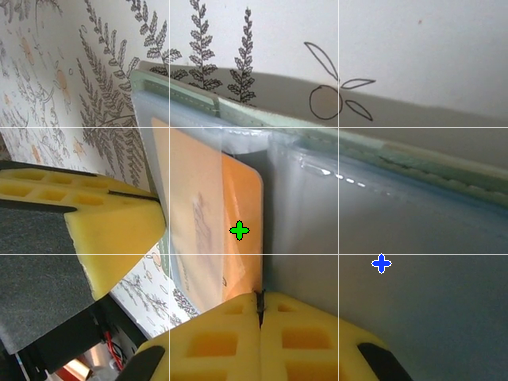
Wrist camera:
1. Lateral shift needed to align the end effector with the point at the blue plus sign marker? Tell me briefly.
It comes to 2.6 cm right.
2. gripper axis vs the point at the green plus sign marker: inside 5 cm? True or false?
True.
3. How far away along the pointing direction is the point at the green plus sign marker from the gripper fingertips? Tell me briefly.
Still 0.8 cm.
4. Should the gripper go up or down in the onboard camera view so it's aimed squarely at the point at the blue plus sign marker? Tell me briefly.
Up, in its own frame.
